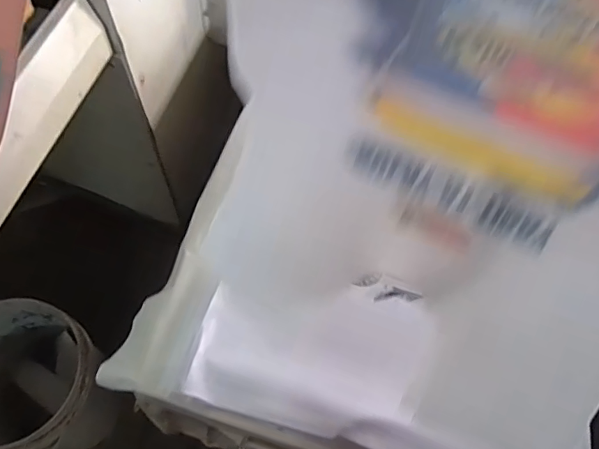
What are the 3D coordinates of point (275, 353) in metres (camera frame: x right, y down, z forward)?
(-0.033, 0.175, 0.640)

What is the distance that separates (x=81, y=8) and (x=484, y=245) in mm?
668

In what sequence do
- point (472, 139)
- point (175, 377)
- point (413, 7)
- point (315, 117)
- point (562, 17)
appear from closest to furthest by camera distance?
point (562, 17) < point (413, 7) < point (472, 139) < point (315, 117) < point (175, 377)

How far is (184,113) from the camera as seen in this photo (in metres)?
1.084

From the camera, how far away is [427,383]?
580mm

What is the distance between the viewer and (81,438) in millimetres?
1145

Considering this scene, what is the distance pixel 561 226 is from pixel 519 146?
0.095 metres

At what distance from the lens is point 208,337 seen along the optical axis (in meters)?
0.657

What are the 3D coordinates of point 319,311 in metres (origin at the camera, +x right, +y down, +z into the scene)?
(0.025, 0.115, 0.632)

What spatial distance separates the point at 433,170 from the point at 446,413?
0.959ft

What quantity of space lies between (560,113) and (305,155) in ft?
0.827

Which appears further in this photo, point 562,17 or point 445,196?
point 445,196

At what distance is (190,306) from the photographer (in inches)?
26.78

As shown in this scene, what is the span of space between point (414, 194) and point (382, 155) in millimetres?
54

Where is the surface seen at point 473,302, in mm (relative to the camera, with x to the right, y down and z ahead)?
(195, 90, 553)

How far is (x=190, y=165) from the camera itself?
1151 mm

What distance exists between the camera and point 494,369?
557 mm

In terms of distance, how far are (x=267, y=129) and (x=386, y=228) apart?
175 millimetres

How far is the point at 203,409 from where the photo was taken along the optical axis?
2.106ft

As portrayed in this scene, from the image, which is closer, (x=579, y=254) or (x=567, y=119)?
(x=567, y=119)

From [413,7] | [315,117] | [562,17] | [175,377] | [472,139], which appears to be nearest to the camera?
[562,17]

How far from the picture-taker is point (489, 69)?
1.402ft

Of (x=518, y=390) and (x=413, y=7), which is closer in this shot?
(x=413, y=7)
